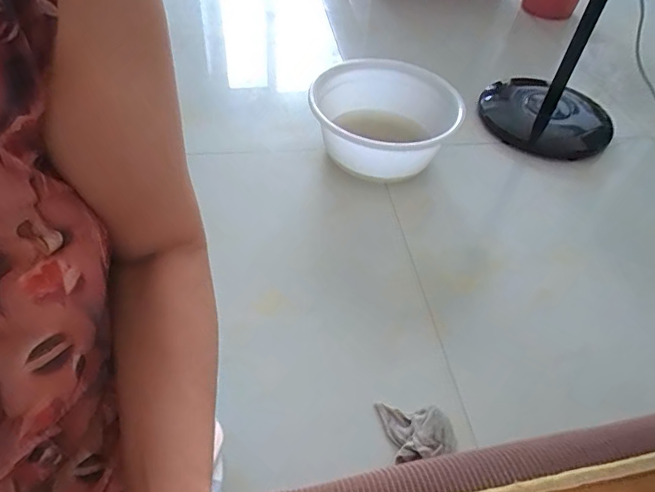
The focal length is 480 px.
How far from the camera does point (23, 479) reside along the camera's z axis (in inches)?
10.86

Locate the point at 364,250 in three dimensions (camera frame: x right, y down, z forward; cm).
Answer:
(7.9, 1.0, 101.9)

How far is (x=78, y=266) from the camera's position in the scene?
0.840 feet

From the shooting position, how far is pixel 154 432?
10.78 inches

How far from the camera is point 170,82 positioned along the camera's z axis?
27.5 cm

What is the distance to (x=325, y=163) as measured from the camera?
1171mm

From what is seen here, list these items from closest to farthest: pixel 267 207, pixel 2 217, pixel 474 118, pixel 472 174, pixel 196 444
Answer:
pixel 2 217, pixel 196 444, pixel 267 207, pixel 474 118, pixel 472 174

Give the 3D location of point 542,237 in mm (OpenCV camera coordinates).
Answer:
(710, -29, 1576)

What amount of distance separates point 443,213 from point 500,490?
2.833 ft

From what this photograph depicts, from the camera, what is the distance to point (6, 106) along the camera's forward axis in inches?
7.45

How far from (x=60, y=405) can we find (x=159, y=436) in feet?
0.181

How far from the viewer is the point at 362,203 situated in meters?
1.094

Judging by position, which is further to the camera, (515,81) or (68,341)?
(515,81)

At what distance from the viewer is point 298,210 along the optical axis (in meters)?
1.077

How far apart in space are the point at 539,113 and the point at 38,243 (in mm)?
1420

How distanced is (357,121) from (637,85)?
1045 mm

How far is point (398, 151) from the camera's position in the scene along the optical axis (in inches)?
38.86

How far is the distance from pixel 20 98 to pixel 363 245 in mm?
862

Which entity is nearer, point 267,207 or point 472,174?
point 267,207

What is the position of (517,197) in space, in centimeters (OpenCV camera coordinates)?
(60.1, -15.3, 151.2)

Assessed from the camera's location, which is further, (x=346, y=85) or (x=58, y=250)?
(x=346, y=85)

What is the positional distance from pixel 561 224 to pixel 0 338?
5.171ft

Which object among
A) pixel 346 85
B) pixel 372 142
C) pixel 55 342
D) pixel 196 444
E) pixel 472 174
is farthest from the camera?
pixel 472 174
